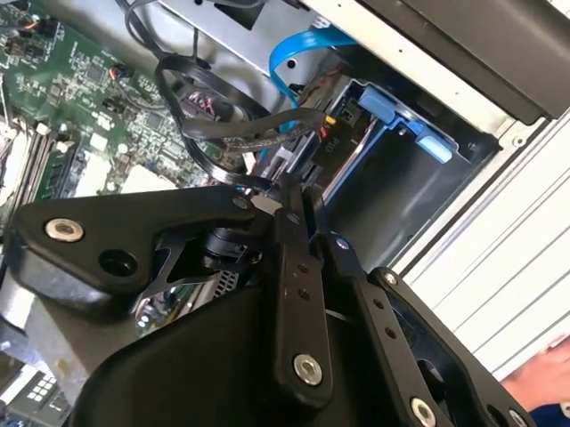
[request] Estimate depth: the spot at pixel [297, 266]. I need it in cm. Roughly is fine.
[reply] Its depth is about 9 centimeters.
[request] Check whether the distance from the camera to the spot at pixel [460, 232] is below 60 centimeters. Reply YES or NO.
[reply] YES
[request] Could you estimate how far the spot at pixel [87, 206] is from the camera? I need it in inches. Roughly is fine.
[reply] It's roughly 3 inches from the lens.
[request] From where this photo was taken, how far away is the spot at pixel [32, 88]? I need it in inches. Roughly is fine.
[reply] It's roughly 12 inches from the lens.
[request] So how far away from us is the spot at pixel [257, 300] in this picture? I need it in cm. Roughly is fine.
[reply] It's roughly 9 centimeters from the lens.
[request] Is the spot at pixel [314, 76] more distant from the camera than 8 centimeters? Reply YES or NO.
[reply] YES
